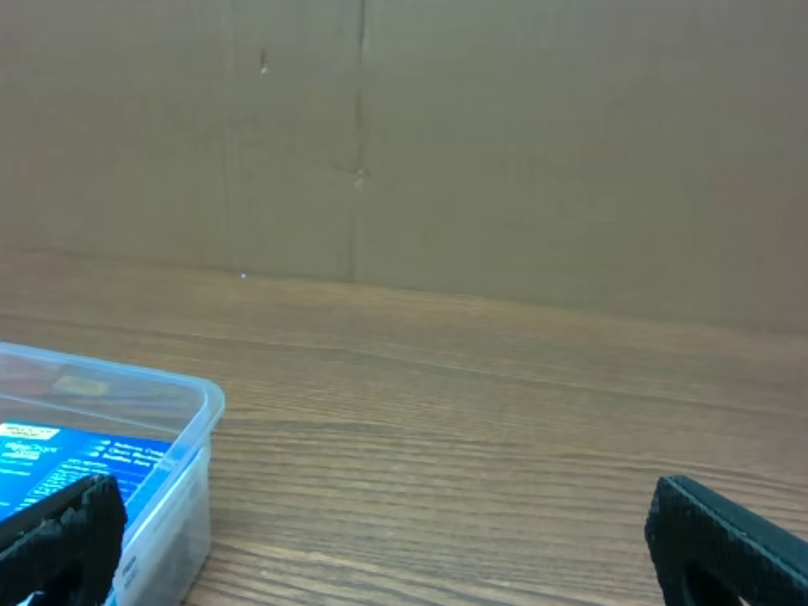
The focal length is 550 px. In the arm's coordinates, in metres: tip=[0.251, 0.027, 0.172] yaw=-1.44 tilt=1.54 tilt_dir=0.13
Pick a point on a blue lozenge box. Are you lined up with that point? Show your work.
Blue lozenge box: pixel (29, 458)
Spot straight below the gripper: below the image
Offset right in the image ≈ -0.161 m
Offset up in the image ≈ 0.132 m
Image right, in the arm's axes = (cos(yaw), sin(yaw)) = (cos(-1.44), sin(-1.44)) = (0.130, -0.991)
Image up, in the arm's axes = (-sin(yaw), cos(yaw)) = (0.991, 0.130)
Move = offset right × image right + offset up × image up = -0.161 × (0.130, -0.991) + 0.132 × (0.991, 0.130) = (0.110, 0.177) m
New position = tip + move = (0.251, 0.027) + (0.110, 0.177) = (0.361, 0.204) m
Distance to move = √(0.110² + 0.177²) = 0.208 m
Lined up (within 0.02 m)? 0.208 ≥ 0.02, so no
